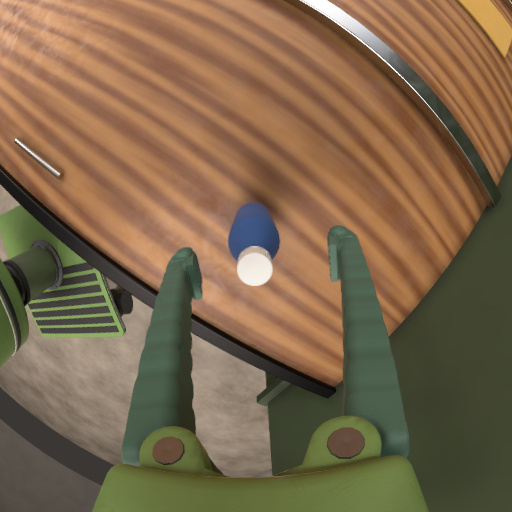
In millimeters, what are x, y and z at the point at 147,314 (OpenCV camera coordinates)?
(-643, 347, 1370)

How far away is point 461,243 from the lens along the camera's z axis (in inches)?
17.13

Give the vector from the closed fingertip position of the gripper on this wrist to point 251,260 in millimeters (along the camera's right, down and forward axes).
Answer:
(-10, 3, -29)

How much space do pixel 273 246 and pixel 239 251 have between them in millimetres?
37

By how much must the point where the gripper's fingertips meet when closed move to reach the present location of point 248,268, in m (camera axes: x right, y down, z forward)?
(-0.013, 0.009, -0.027)

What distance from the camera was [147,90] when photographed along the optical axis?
335 millimetres

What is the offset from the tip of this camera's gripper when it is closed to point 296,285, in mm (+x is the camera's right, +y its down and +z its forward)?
(68, 53, 223)

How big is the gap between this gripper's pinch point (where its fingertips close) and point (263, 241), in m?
0.018

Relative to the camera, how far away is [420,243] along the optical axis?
43.4cm

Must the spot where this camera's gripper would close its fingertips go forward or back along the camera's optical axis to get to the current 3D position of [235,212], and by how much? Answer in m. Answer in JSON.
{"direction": "forward", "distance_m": 0.177}

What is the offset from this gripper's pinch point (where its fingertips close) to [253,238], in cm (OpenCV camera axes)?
(-0.9, -1.8, 0.8)

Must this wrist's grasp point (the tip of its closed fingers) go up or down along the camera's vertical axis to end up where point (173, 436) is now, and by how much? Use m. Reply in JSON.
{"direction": "down", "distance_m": 0.048}

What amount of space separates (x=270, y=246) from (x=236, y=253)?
0.115ft

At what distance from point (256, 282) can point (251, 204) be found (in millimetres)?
191

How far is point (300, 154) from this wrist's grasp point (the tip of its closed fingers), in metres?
0.231

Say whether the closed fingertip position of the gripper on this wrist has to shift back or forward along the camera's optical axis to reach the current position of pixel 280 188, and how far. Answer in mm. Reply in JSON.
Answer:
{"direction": "forward", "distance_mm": 165}

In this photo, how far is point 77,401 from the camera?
1.719 m

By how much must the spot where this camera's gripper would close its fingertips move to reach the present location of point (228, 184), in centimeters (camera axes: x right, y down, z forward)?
(-5.1, -11.7, 16.2)

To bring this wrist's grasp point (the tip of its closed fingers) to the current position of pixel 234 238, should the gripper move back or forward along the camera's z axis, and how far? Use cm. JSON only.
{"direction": "forward", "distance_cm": 2.9}

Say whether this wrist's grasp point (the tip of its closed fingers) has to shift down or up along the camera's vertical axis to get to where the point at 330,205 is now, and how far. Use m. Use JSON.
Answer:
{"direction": "up", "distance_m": 0.087}
